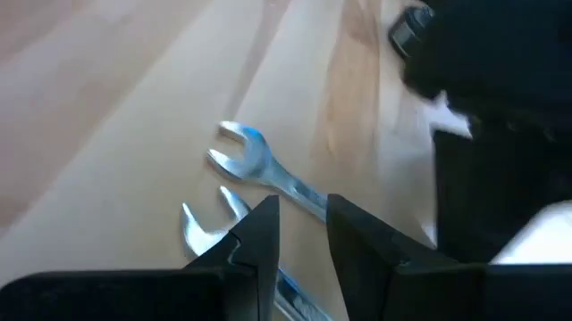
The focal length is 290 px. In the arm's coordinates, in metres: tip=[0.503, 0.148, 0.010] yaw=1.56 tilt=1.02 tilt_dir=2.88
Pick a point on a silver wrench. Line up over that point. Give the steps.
Silver wrench: pixel (259, 169)
Going straight down, the gripper lands at: (293, 225)
Error right in the image ≈ -0.017 m
Error up in the image ≈ 0.022 m
Image right, in the arm's axes = (cos(yaw), sin(yaw)) = (cos(1.56), sin(1.56)) = (0.011, 1.000)
Image up, in the arm's axes = (-sin(yaw), cos(yaw)) = (-1.000, 0.011)
Move = error right * image right + error up * image up = -0.017 * (0.011, 1.000) + 0.022 * (-1.000, 0.011) = (-0.022, -0.017) m
New position = tip + move = (0.503, 0.148) + (-0.022, -0.017) = (0.481, 0.131) m
Length of the move = sqrt((-0.022)^2 + (-0.017)^2) = 0.028 m
Lined up to begin with (within 0.02 m)? 0.028 >= 0.02, so no
